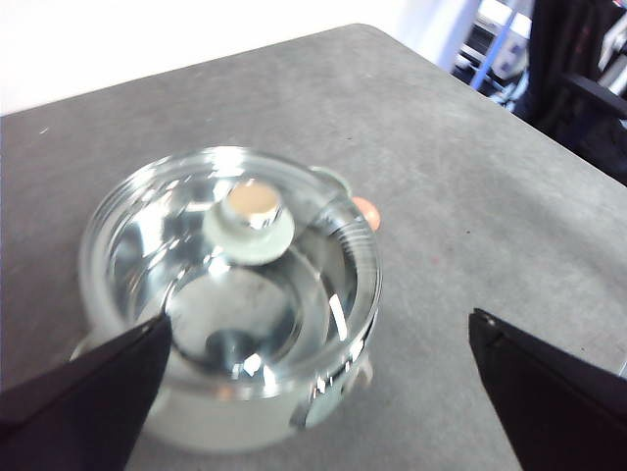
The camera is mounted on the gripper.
the lid real width:
23.7 centimeters
